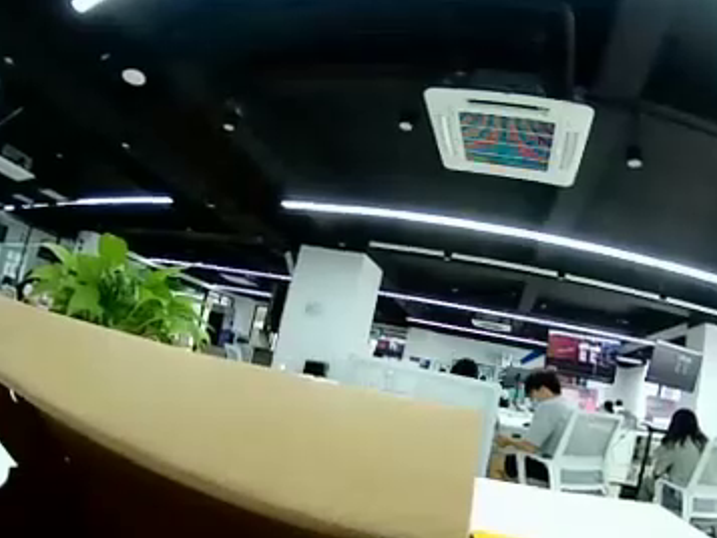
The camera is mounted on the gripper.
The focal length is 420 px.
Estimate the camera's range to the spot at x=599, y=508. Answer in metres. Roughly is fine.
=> 0.7
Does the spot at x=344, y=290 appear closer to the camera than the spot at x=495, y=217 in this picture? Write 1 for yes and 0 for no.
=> 0
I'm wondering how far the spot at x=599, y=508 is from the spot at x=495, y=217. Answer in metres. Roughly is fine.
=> 3.4
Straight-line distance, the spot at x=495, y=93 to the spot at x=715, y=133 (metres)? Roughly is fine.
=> 1.5
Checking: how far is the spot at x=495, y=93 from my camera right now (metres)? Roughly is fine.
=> 2.1
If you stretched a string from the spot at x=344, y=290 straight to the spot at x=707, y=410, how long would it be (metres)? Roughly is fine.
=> 4.8
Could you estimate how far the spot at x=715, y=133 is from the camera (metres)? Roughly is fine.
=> 1.9
